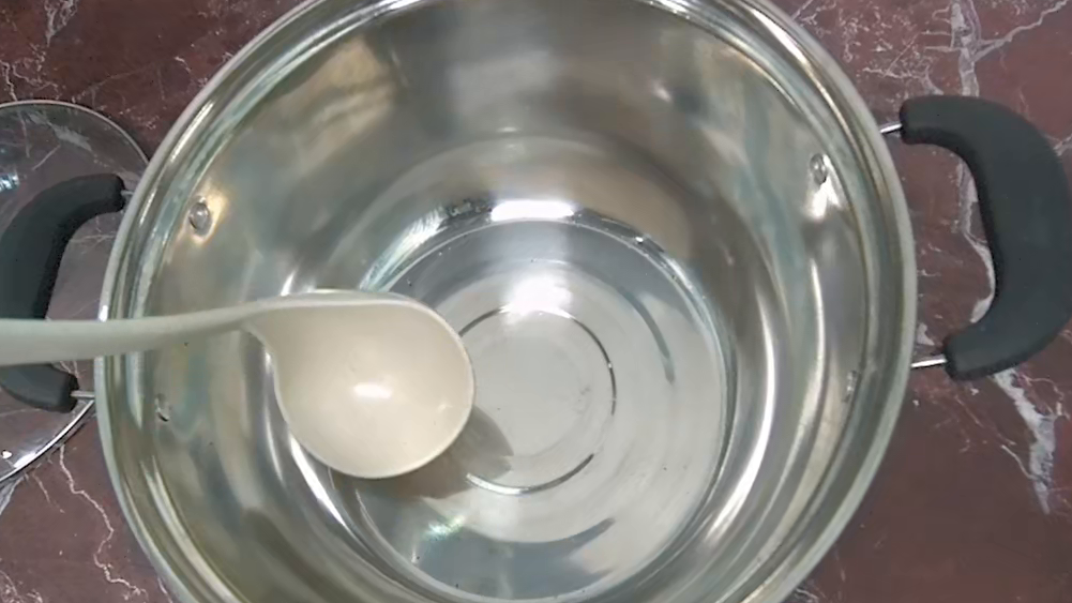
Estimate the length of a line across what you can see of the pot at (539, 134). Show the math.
True size: about 26.0 cm
Edge pixels: (275, 24), (807, 571)
Size in pixels = sqrt((807 - 275)^2 + (571 - 24)^2) = 763 px
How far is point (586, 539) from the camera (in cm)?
31.0
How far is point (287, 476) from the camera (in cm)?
30.3
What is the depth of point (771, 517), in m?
0.217
